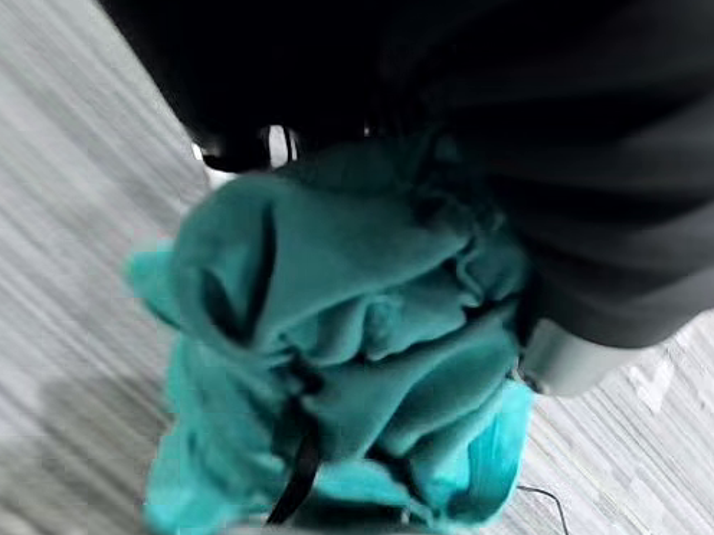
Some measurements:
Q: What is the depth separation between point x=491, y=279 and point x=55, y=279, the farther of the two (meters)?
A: 0.45
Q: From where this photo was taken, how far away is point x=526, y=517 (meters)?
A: 0.71
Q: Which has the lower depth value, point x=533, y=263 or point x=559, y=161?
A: point x=559, y=161
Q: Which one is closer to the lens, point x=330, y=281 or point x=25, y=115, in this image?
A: point x=330, y=281
